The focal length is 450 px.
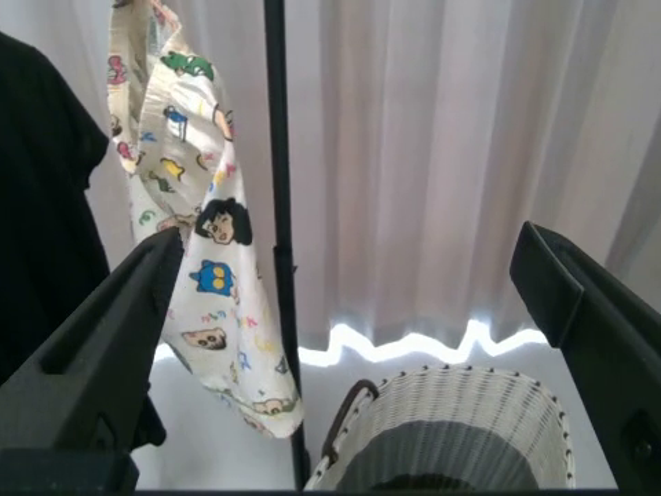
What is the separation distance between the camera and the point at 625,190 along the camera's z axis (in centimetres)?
105.7

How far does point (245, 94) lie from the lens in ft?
2.88

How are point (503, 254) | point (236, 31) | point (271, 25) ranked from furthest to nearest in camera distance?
point (503, 254), point (236, 31), point (271, 25)

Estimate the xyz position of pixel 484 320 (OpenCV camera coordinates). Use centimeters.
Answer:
(41.6, 19.7, 122.3)

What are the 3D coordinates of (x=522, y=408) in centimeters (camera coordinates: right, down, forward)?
(33.5, 28.1, 78.4)

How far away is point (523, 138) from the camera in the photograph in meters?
0.94

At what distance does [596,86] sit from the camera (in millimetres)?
894

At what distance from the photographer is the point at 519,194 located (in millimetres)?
1023

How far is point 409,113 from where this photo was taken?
34.97 inches

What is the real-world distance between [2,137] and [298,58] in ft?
1.67

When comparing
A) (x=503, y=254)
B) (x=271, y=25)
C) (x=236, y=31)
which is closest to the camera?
(x=271, y=25)

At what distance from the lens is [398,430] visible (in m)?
0.85

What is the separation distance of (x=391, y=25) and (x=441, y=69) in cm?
12.6

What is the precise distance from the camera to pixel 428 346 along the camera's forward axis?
1216 mm

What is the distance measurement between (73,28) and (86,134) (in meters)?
0.26

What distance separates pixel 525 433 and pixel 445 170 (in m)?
0.53

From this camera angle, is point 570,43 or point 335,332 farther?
point 335,332

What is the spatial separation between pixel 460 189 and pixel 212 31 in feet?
1.98

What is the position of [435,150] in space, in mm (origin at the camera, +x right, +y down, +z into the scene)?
(218, -203, 934)

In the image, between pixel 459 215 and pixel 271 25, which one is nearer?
pixel 271 25

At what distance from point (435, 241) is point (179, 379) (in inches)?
30.88

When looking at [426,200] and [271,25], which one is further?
[426,200]

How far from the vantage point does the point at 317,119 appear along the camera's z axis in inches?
35.11
